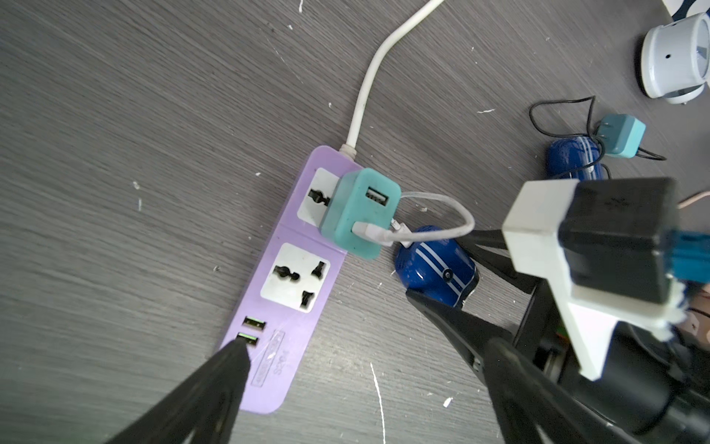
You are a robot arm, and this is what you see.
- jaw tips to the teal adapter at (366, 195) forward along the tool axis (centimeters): 5.4
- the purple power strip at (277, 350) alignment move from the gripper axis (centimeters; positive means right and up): (-5.1, -4.9)
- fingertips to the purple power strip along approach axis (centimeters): 3.7
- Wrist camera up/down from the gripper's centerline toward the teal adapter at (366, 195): up
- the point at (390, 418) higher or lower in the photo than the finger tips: lower
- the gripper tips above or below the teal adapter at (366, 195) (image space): below
